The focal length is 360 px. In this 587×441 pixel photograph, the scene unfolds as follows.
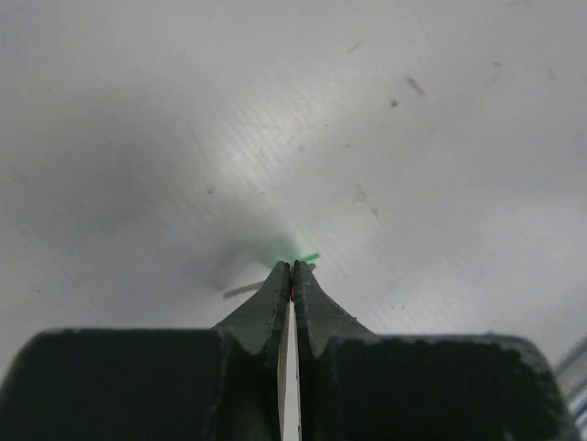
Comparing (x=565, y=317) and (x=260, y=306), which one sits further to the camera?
(x=565, y=317)

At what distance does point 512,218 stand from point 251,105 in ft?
0.592

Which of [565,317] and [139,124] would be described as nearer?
[139,124]

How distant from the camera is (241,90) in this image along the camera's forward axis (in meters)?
0.175

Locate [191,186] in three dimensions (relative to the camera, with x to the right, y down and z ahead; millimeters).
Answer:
(-50, -19, 176)

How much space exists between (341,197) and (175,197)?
0.285 feet

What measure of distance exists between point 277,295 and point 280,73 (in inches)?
4.79

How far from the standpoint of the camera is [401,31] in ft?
0.628

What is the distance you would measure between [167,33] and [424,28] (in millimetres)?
134

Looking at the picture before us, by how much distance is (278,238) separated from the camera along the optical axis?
0.192 m

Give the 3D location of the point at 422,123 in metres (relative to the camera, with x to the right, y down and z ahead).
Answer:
(0.073, -0.057, 0.204)

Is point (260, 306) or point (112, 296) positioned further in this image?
point (112, 296)

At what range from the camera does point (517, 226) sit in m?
0.235

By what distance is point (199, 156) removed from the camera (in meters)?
0.174

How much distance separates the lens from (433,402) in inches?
1.18

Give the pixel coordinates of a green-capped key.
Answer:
(309, 257)

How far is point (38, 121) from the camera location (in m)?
0.154

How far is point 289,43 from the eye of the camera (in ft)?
0.581
